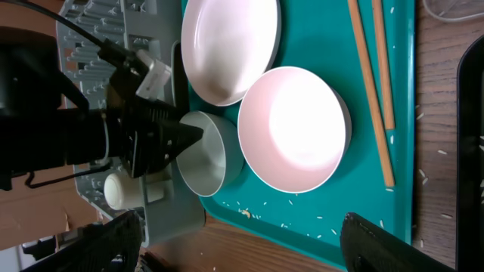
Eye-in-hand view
In which direction and by how much should the end effector translate sideways to align with the teal tray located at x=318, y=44, in millimeters?

Relative to the jaws, the side-to-side position of the teal tray is 78 mm right.

Which side of the fingers is the thin wooden chopstick located at x=386, y=162 on, and how far over, in millimeters?

Measured left/right from the fingertips, the thin wooden chopstick located at x=386, y=162 sits 126 mm right.

Forward gap along the tool axis between gripper tips and the thin wooden chopstick located at x=386, y=162, in millimeters?

For the fingertips to be even with the thin wooden chopstick located at x=386, y=162, the arm must advance 111 mm.

Tell me the up/down offset of the teal tray relative to the end effector's line of sight in the wrist image. (Unit: millimeters)

In the end effector frame, the vertical misalignment between the approach axis and the teal tray is 52 mm up.

